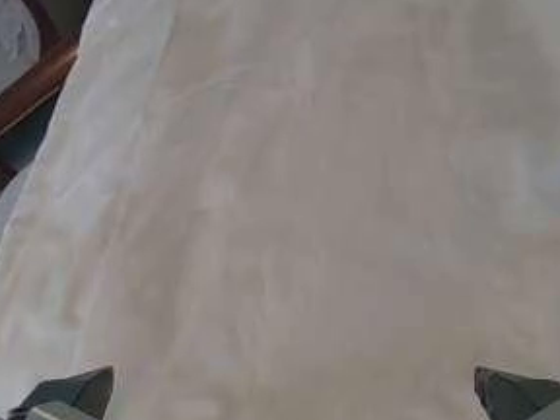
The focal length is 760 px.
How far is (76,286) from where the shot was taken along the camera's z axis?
0.656 m

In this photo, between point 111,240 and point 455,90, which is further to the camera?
point 111,240

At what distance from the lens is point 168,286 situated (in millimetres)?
569

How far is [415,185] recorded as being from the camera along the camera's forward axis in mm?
471

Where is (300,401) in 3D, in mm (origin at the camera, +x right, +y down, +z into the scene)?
(11, 105, 419)

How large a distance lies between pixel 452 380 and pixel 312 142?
255mm

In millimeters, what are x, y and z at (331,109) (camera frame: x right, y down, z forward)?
(39, -77, 589)

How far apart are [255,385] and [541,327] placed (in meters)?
0.172

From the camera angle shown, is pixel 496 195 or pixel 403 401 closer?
pixel 403 401

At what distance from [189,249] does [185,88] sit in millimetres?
278

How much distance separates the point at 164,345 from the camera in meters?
0.526

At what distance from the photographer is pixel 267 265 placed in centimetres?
51.2

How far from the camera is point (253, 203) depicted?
22.53 inches

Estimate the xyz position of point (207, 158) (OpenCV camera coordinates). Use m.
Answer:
(-0.064, -0.045, 0.670)

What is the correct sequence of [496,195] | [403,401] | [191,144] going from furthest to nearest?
[191,144]
[496,195]
[403,401]

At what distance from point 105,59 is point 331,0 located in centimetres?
49.6

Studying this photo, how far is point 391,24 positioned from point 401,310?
286 mm

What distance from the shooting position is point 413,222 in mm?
453

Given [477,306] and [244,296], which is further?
[244,296]

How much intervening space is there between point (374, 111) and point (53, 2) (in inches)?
104.42

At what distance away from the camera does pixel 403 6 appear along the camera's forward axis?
0.623 metres

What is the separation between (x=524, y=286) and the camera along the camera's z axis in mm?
376

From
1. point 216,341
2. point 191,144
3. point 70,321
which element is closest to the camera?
point 216,341
